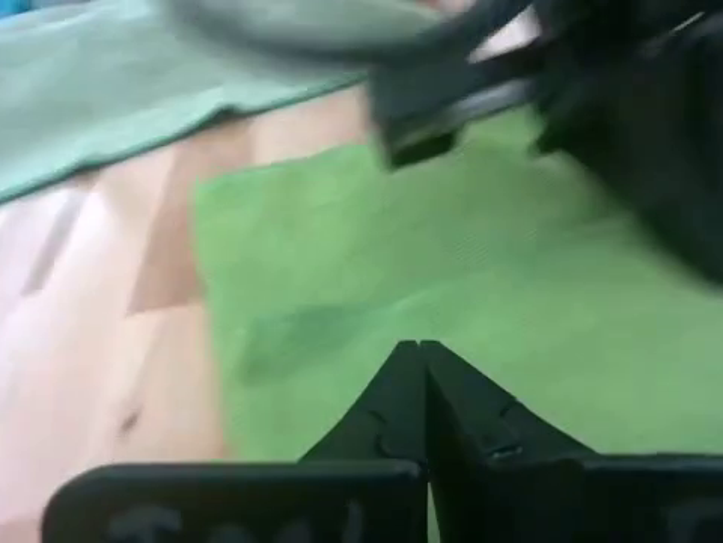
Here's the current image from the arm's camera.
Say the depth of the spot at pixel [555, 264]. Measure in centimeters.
17.4 centimeters
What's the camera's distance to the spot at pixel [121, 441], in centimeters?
14.8 centimeters
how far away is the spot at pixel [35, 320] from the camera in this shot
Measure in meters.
0.196 meters
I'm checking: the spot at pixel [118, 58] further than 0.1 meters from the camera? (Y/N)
Y
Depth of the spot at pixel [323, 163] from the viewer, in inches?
9.8 inches
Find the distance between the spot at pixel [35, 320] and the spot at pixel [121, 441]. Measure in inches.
3.2 inches
